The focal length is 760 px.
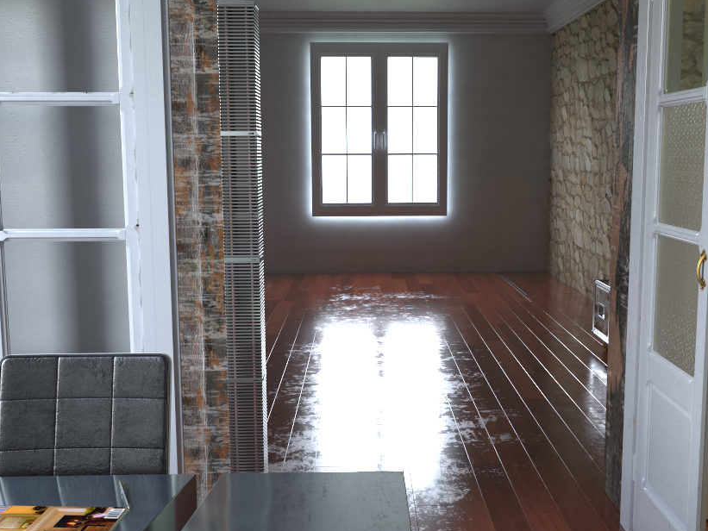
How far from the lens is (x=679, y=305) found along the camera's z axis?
2410 mm

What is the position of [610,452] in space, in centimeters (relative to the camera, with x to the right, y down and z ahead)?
(105, 77, 313)

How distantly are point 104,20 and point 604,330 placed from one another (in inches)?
153

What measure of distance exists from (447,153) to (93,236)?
22.1 feet

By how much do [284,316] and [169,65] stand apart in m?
4.45

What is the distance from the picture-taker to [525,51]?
8733 mm

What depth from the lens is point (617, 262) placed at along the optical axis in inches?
118

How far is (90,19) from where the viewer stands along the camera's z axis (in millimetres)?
2725

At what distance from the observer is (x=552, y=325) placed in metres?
6.28

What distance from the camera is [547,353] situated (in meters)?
5.40

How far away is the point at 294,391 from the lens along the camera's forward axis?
4.62 meters

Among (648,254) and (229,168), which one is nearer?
(229,168)

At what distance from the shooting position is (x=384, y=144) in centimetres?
873

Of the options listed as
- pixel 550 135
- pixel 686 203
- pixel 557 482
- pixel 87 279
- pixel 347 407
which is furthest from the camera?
pixel 550 135

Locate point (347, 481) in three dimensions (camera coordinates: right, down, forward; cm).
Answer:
(-2, 51, 181)

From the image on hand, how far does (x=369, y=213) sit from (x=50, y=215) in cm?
624

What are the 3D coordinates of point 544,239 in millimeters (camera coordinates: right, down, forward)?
(2283, -315, 9055)

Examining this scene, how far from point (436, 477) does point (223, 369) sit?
1.31m

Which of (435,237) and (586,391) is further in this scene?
(435,237)

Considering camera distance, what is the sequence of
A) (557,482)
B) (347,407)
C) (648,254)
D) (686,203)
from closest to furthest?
1. (686,203)
2. (648,254)
3. (557,482)
4. (347,407)

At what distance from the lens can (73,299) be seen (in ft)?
9.43

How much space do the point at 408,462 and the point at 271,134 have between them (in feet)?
19.7

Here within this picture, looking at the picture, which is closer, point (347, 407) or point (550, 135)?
point (347, 407)
